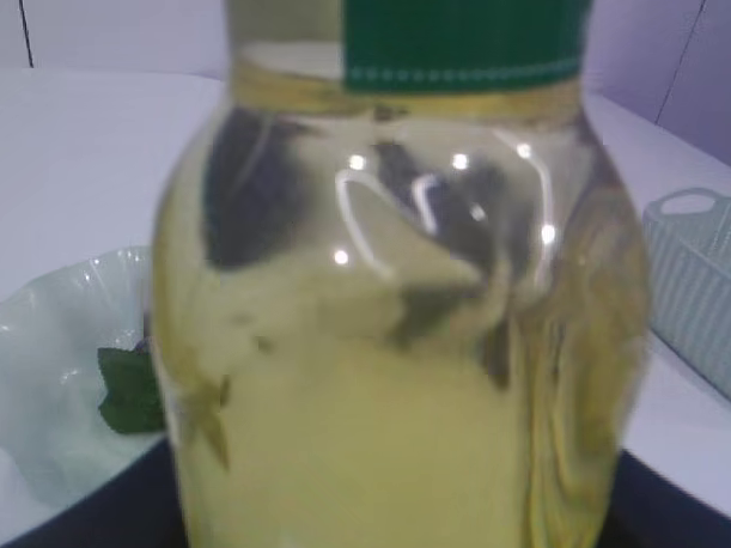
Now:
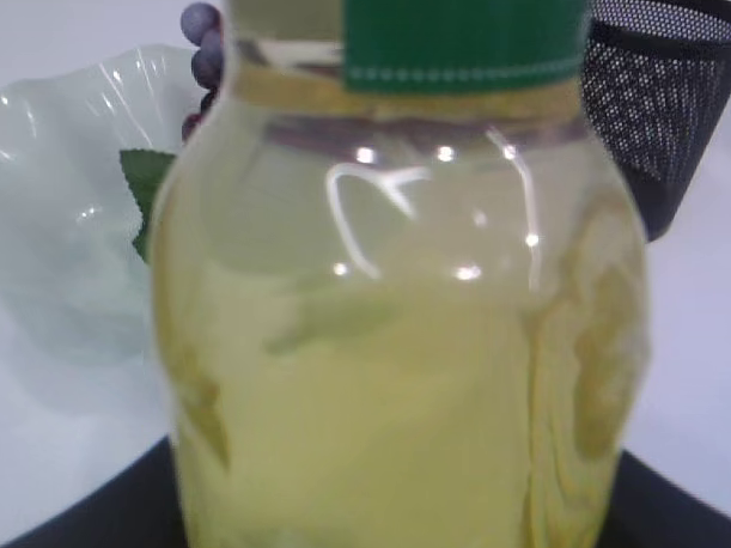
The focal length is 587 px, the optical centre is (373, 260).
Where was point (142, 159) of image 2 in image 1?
[114, 353]
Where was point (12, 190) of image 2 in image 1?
[17, 364]
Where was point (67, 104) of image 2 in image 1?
[62, 293]
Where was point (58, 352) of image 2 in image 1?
[39, 487]
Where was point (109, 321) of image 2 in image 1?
[76, 464]
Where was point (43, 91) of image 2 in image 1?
[46, 284]
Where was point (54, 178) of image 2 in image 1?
[47, 351]
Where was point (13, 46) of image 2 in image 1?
[20, 208]
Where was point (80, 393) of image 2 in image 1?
hidden
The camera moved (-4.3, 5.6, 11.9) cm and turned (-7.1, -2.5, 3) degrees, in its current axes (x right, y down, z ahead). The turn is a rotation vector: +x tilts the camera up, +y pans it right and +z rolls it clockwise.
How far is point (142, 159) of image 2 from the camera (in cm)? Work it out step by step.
Same point in image 1: (114, 353)
Lens distortion: small
Without the rotation = (114, 353) rotated by (7.1, 2.5, -3) degrees = (150, 291)
Shift in y = 291 - 159 = 132 px
Pixels from centre = 291 - 260 = 31 px
Depth = (focal length · move down - pixels from centre · move ahead) / shift = (587 · 5.6 - 31 · 11.9) / 132 = (3287.2 - 368.9) / 132 = 2918.3 / 132 = 22.1 cm
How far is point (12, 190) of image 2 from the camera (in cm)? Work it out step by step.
Same point in image 1: (17, 364)
Lens distortion: small
Without the rotation = (17, 364) rotated by (7.1, 2.5, -3) degrees = (60, 306)
Shift in y = 306 - 190 = 116 px
Pixels from centre = 306 - 260 = 46 px
Depth = (focal length · move down - pixels from centre · move ahead) / shift = (587 · 5.6 - 46 · 11.9) / 116 = (3287.2 - 547.4) / 116 = 2739.8 / 116 = 23.6 cm
